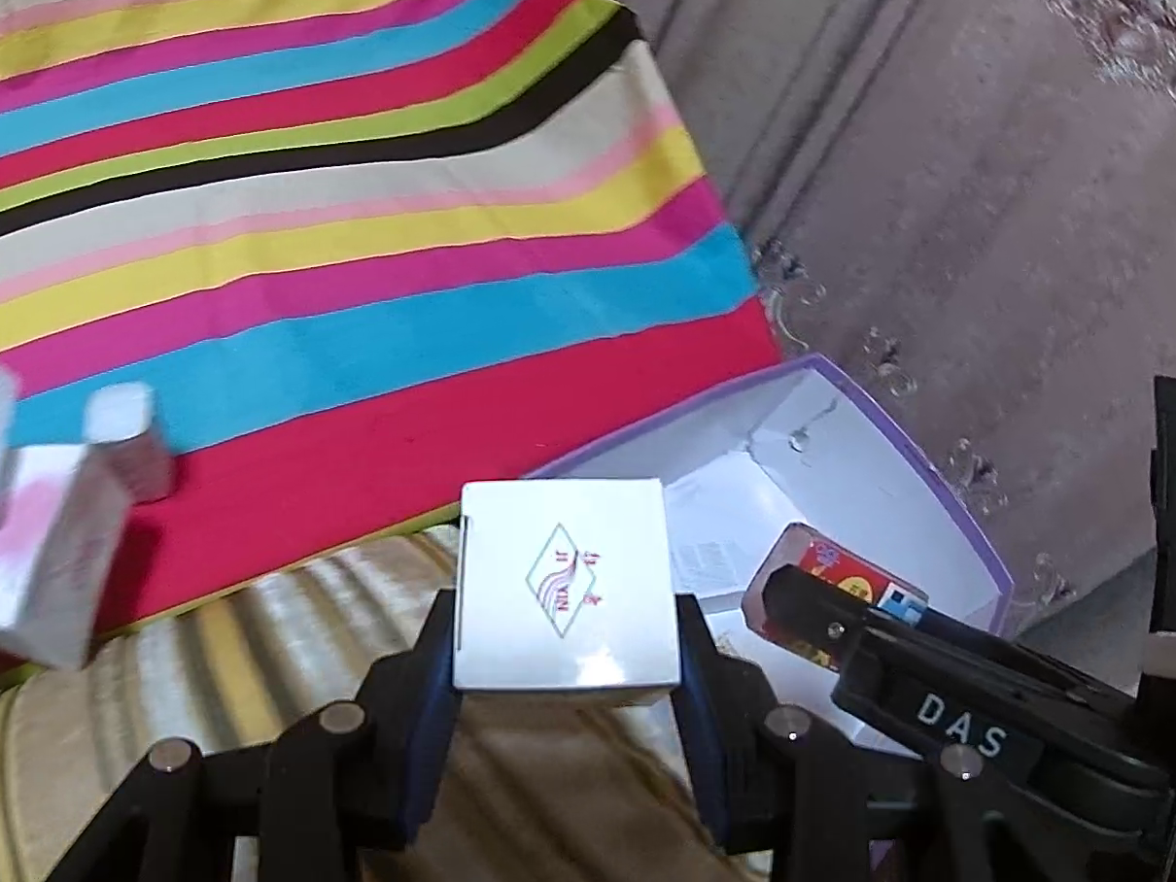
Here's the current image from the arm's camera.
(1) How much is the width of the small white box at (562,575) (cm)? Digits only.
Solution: 3.8
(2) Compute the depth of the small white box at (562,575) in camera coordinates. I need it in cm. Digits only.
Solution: 10.4
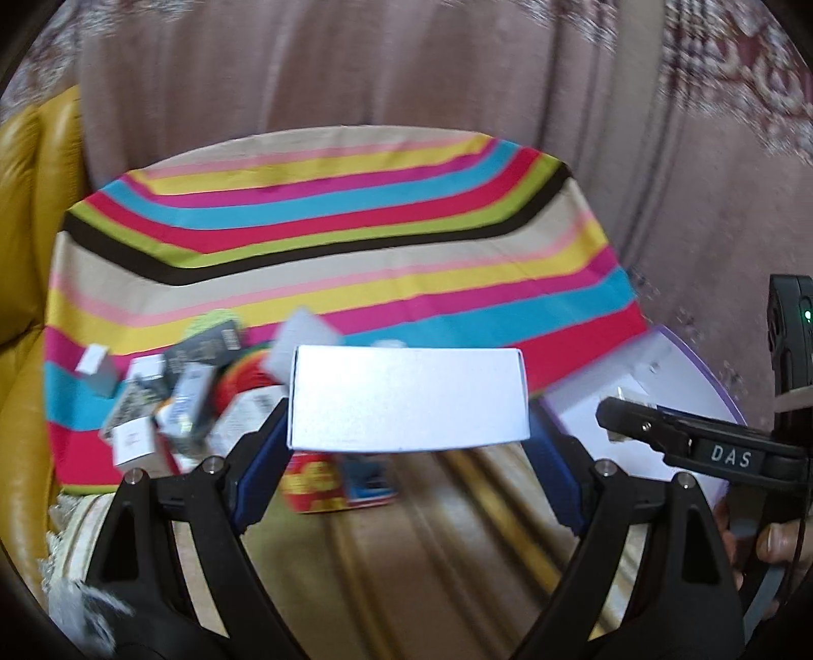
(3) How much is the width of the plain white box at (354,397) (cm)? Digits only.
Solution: 3.4
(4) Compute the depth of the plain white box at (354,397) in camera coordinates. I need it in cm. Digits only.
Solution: 9.5
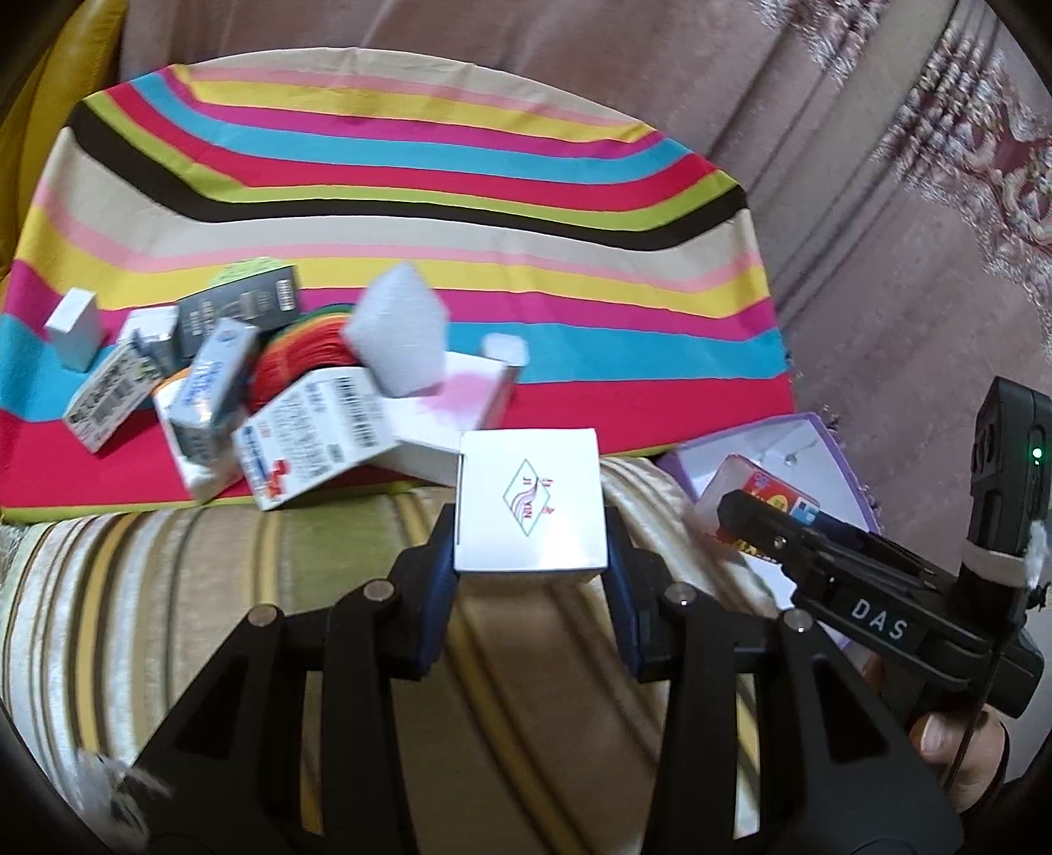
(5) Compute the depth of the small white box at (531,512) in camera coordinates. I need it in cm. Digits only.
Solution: 10.1
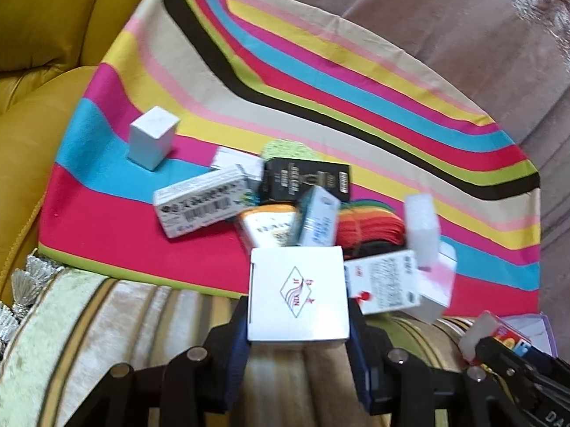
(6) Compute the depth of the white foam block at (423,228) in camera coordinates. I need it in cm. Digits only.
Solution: 20.2
